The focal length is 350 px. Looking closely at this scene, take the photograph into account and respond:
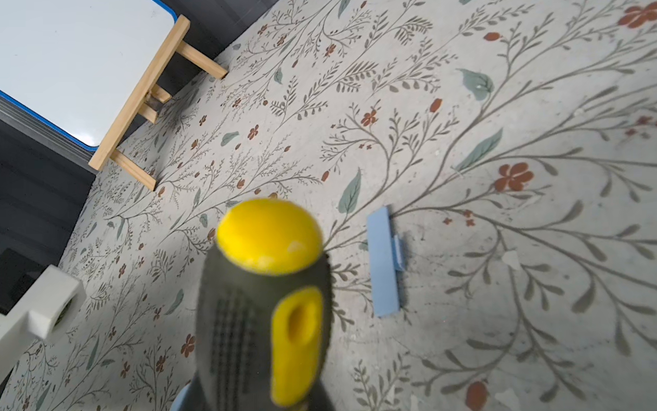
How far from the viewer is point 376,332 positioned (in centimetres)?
20.2

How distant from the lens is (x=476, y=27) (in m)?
0.26

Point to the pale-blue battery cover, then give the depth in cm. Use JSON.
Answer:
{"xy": [384, 269], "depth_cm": 21.3}

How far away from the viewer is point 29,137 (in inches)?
25.56

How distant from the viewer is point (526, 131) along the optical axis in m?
0.21

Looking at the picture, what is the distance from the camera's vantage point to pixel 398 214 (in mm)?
227

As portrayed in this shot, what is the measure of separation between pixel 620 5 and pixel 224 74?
43.4 cm

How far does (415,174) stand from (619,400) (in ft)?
0.42

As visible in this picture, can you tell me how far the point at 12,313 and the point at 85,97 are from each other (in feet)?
1.17

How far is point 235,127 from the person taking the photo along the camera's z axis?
415 millimetres

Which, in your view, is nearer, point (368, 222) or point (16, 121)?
point (368, 222)

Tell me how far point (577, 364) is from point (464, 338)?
0.04 m

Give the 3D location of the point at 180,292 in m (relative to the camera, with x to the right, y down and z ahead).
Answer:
(-0.146, 0.079, 0.327)

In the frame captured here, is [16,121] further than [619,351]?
Yes

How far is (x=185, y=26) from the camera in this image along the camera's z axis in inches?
17.47

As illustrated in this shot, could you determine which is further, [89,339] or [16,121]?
[16,121]

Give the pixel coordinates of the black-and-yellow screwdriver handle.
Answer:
(263, 309)

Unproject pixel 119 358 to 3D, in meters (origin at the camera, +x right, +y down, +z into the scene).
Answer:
(-0.219, 0.150, 0.340)

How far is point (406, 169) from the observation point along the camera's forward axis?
239 millimetres
